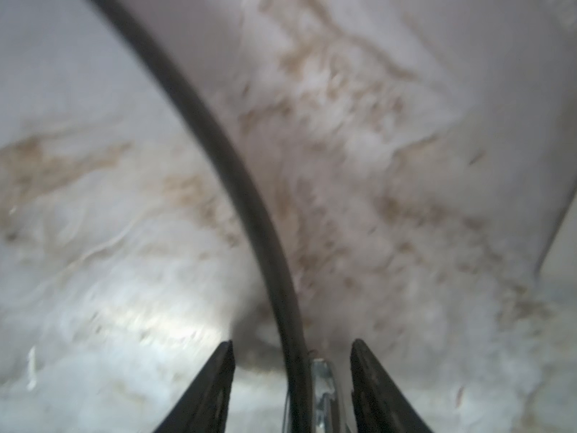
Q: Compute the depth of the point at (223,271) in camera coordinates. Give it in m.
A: 0.096
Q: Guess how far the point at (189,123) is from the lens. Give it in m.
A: 0.089
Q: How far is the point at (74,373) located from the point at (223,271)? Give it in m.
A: 0.075
